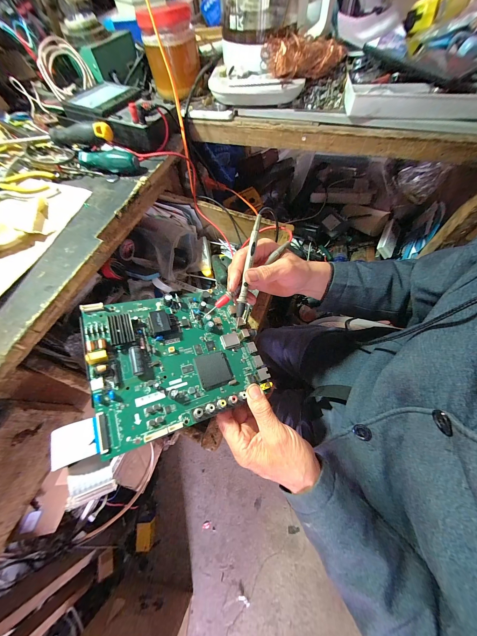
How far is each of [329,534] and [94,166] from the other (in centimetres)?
58.1

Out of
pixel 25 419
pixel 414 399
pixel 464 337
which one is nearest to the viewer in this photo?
pixel 464 337

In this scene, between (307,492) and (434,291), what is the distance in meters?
0.300

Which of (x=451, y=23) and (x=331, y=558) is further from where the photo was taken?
(x=451, y=23)

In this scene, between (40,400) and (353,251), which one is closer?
(40,400)

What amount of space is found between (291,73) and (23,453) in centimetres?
71.7

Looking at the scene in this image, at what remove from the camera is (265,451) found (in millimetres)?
244

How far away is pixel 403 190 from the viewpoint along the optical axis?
2.010 feet

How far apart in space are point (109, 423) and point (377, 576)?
0.301 m

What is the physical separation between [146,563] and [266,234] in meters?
1.123

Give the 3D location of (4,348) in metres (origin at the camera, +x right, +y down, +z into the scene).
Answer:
(-0.251, 0.033, 0.235)

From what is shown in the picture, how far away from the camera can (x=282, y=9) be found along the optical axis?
41.3cm

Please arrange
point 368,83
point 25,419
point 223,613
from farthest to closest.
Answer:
point 223,613
point 368,83
point 25,419

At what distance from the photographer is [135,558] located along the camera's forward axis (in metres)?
0.750

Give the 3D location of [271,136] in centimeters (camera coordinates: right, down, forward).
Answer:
(6.0, -32.7, 39.6)

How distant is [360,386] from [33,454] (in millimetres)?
495

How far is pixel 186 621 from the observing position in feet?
2.185

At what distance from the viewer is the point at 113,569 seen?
73.2cm

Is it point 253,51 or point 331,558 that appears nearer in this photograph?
point 331,558

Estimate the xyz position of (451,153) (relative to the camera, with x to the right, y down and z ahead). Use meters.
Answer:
(0.326, -0.251, 0.335)

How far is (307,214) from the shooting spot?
75.1 cm

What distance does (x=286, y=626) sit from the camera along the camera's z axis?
2.181 feet

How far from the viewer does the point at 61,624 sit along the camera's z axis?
0.680 meters
